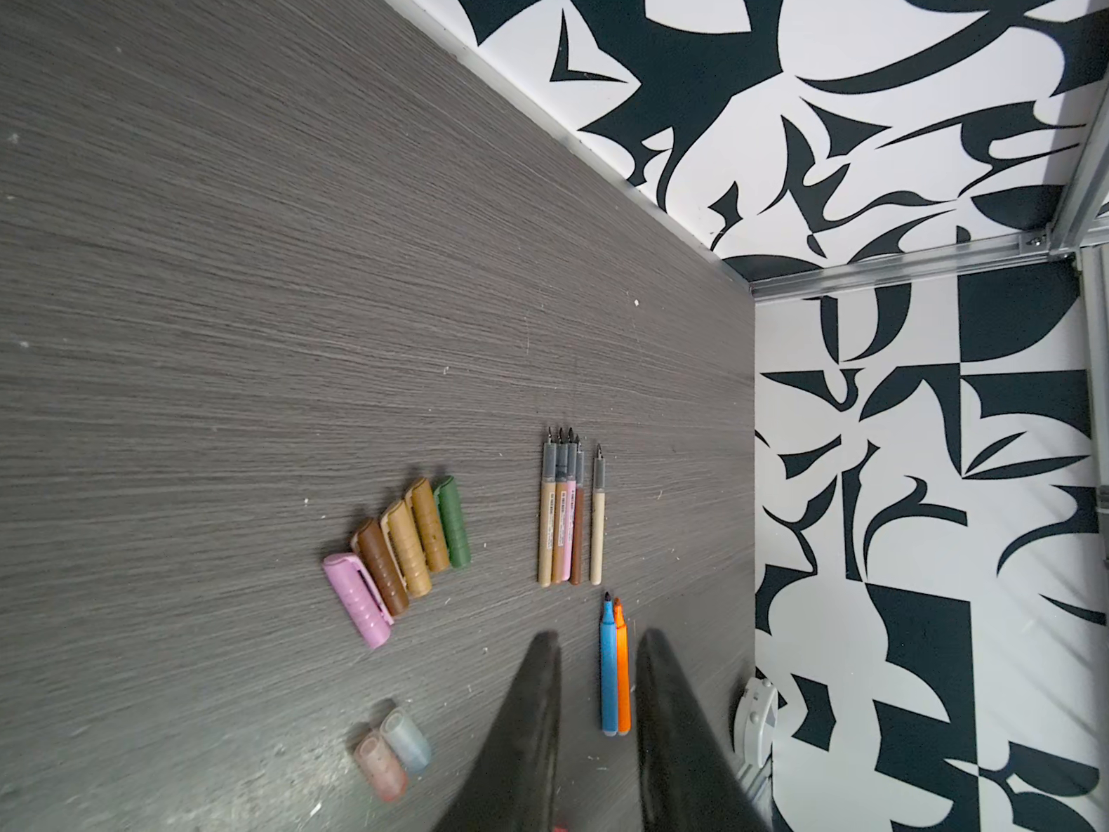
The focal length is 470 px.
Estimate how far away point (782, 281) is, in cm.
86.9
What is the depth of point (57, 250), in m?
0.188
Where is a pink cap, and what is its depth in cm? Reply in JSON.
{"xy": [347, 573], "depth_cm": 26.0}
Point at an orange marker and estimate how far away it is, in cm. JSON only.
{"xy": [623, 646], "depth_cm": 46.0}
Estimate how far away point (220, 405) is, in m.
0.228
